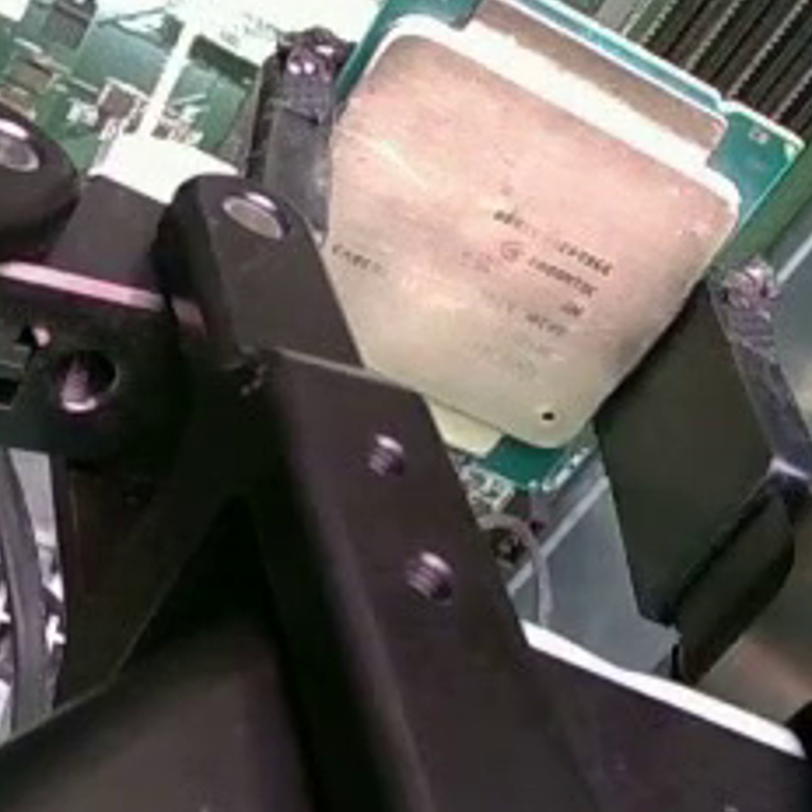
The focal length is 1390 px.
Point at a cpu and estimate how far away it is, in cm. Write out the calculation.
Position in the image: (512, 222)
Edge pixels: (333, 124), (674, 317)
Size in pixels = sqrt((674 - 333)**2 + (317 - 124)**2) = 392 px
True size ~ 4.3 cm
Depth = focal length * true size / size in pixels = 1390 * 4.3 / 392 = 15.2 cm
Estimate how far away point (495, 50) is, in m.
0.142
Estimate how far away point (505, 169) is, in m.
0.143
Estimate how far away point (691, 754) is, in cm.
8.9
